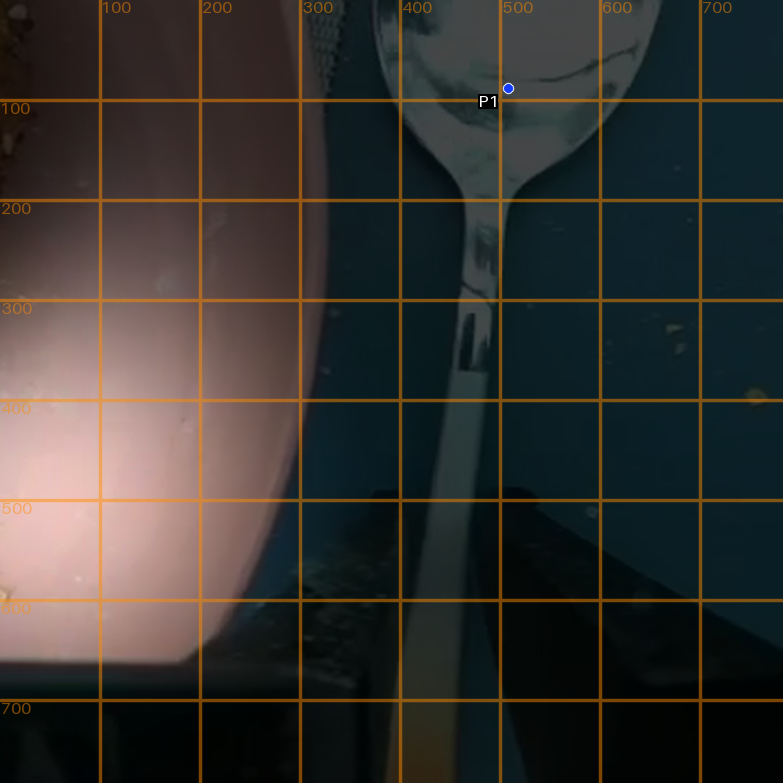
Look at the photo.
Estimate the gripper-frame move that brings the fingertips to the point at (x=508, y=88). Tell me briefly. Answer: That's 1.0cm right, 6.2cm up and 1.7cm forward.
